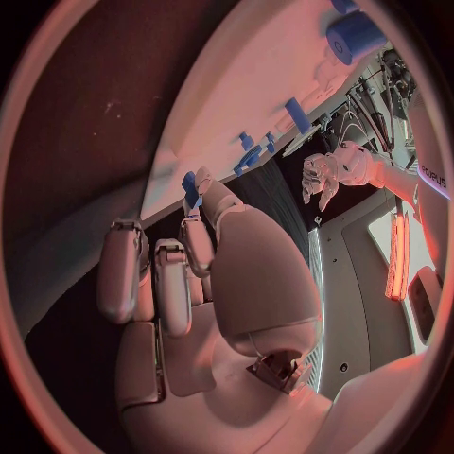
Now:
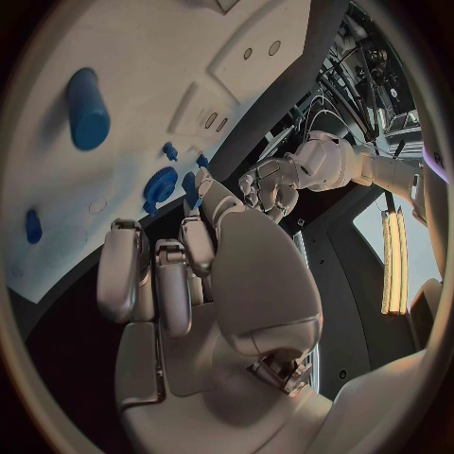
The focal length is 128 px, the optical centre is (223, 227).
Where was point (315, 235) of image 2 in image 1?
[330, 235]
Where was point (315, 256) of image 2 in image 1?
[329, 255]
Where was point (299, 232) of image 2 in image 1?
[315, 229]
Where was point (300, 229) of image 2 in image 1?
[316, 226]
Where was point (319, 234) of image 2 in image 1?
[334, 233]
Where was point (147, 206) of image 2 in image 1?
[237, 168]
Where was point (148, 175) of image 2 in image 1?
[251, 146]
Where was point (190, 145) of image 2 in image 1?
[272, 135]
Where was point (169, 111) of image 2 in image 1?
[281, 116]
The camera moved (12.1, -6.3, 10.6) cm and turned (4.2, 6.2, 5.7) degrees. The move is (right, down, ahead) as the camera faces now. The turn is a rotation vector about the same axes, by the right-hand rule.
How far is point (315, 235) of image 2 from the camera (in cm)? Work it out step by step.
Same point in image 1: (330, 235)
Lens distortion: too large to triangulate
Estimated depth ≈ 245.4 cm
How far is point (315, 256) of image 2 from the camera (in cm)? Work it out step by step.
Same point in image 1: (329, 255)
Lens distortion: too large to triangulate
Estimated depth ≈ 205.4 cm
